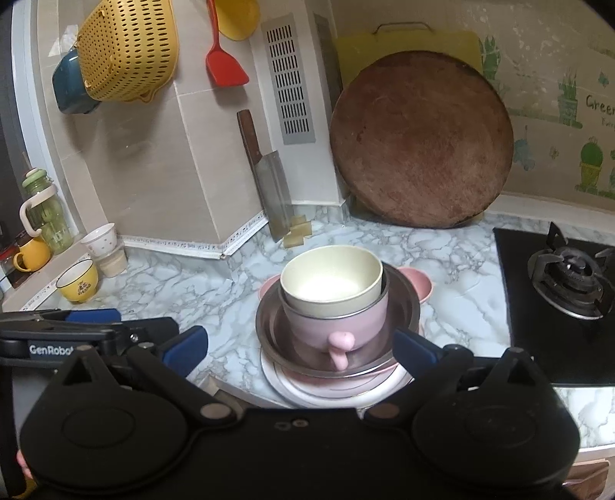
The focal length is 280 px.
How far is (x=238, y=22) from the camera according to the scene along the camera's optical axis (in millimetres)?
427

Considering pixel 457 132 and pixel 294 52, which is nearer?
pixel 457 132

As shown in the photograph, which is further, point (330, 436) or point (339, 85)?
point (339, 85)

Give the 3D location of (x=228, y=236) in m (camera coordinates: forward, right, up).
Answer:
(0.551, -0.143, 0.049)

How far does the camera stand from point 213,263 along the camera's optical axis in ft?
1.803

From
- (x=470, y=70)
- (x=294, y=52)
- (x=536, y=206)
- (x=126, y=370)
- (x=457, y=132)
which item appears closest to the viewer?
(x=126, y=370)

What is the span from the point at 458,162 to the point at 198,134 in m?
0.489

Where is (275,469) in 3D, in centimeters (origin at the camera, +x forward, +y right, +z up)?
(4.1, -0.5, -3.7)

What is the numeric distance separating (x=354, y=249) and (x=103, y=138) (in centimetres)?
63.2

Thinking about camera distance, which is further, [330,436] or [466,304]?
[466,304]

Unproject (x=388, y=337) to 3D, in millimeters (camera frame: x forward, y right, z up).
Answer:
(302, 98, -85)

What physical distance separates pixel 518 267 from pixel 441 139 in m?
0.284

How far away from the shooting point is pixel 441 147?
47.6 cm

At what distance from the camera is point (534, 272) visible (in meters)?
0.356

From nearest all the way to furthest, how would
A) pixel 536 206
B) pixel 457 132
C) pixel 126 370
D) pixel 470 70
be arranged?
1. pixel 126 370
2. pixel 470 70
3. pixel 457 132
4. pixel 536 206

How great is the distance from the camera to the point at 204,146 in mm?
457

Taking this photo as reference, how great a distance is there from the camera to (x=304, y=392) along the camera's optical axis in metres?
0.303

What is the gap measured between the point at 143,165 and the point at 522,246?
807 millimetres

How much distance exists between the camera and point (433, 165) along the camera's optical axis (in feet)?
1.660

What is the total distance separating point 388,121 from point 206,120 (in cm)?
33.9

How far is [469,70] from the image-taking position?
0.359m

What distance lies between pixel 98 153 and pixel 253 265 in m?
0.512

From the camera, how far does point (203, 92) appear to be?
0.425m
